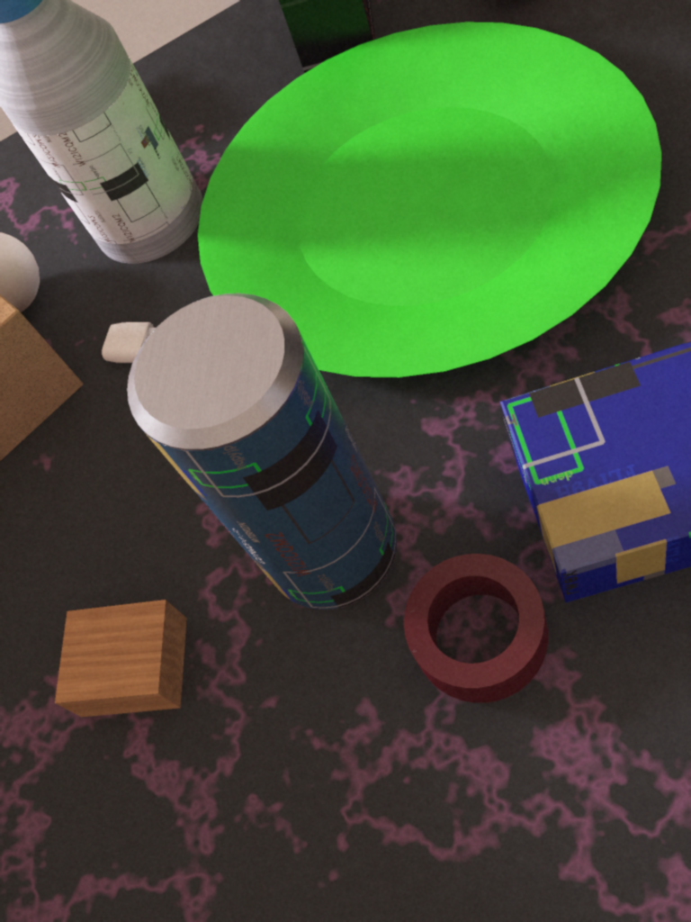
the spot at pixel column 445, row 333 camera depth (cm) ... 40.6
the spot at pixel column 146, row 428 camera depth (cm) ... 26.9
the plate at column 434, row 195 camera depth (cm) ... 45.6
the block at column 122, row 659 camera depth (cm) ... 36.1
the spot at pixel column 211, row 493 camera depth (cm) ... 28.8
the plug at column 125, row 340 camera depth (cm) ... 45.5
depth reading for the can at column 264, row 447 (cm) ... 26.8
